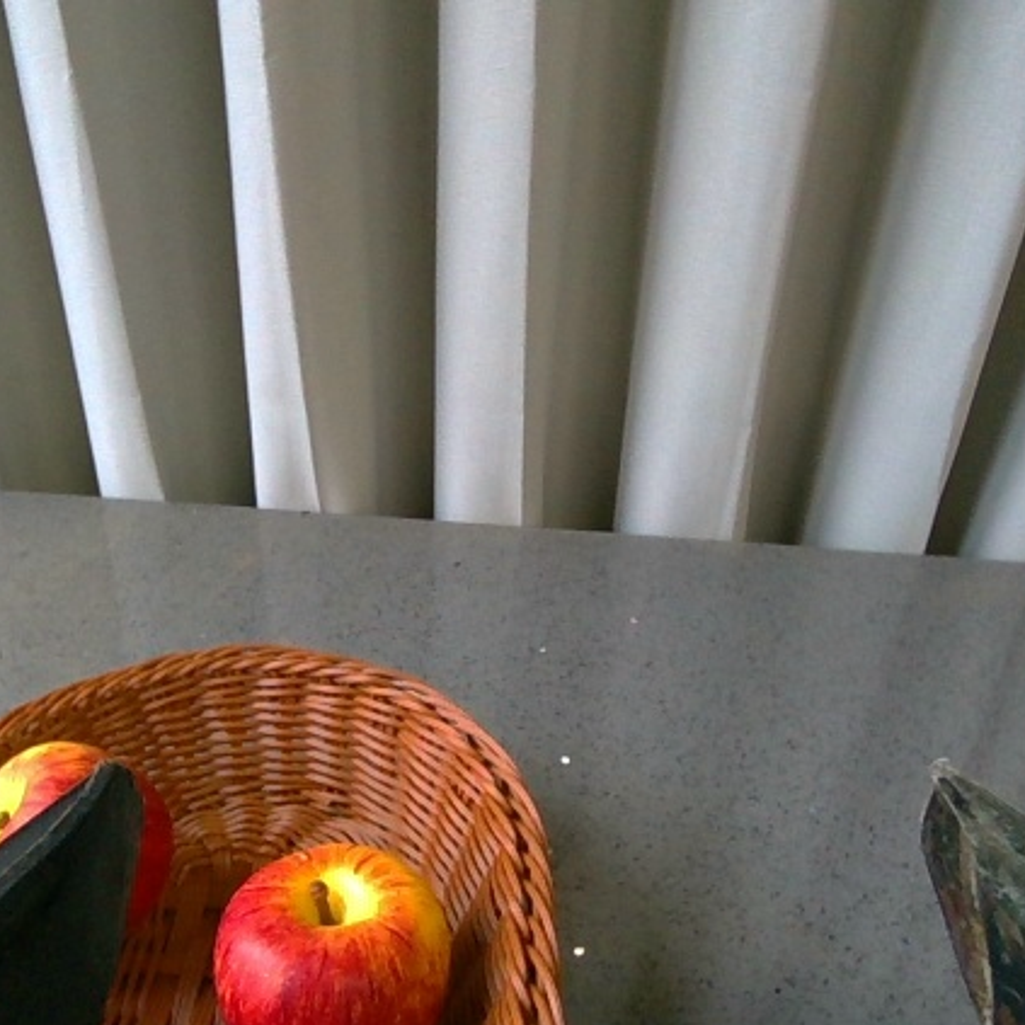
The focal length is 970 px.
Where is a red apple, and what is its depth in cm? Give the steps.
Location: (330, 938)
Edges: (214, 968), (449, 968)
Size in pixels = 449 - 214 = 235 px
Physical size ≈ 7.1 cm
Depth = focal length · physical size / size in pixels = 970 · 7.1 / 235 = 29.3 cm
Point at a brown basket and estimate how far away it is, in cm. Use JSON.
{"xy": [277, 749], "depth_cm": 43.2}
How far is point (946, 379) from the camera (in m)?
0.60
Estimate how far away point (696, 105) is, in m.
0.54
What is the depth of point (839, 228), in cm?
58.9
